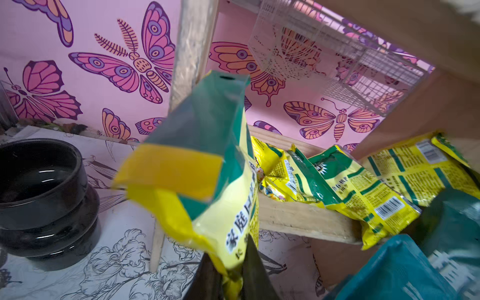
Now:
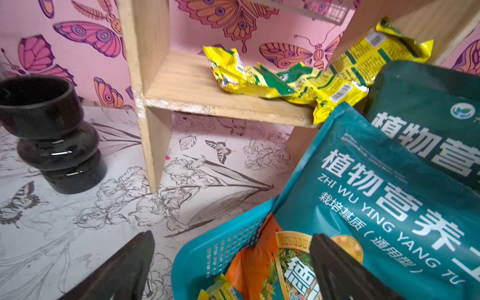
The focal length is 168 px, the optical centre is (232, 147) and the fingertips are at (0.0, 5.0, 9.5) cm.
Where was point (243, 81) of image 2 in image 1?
[292, 199]
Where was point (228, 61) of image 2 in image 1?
[275, 168]
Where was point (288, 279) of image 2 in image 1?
out of view
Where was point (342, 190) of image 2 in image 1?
out of view
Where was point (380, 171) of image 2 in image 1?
out of view
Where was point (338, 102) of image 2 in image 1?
[388, 222]
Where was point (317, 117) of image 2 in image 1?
[367, 244]
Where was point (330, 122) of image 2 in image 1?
[383, 251]
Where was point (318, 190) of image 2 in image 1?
out of view
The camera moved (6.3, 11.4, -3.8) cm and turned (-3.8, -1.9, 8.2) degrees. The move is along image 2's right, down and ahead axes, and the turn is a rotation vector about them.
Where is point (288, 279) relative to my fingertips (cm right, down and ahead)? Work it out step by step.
Match in image 1: out of view, so can't triangulate
Depth by eye: about 19.2 cm
Right of the camera: about 6.5 cm
Down from the camera: about 14.2 cm
From the fingertips = (right, down, depth) - fingertips = (6.5, 14.2, 19.2) - (0.0, 5.0, 9.5) = (6.5, 9.2, 9.7) cm
Between the fingers? no
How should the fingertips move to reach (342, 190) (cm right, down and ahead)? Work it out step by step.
Match in image 1: out of view, so can't triangulate
Depth by eye: about 19.0 cm
Right of the camera: about 12.4 cm
Down from the camera: about 4.6 cm
From the fingertips = (right, down, depth) - fingertips = (12.4, 4.6, 19.0) - (0.0, 5.0, 9.5) = (12.4, -0.4, 9.5) cm
Between the fingers? no
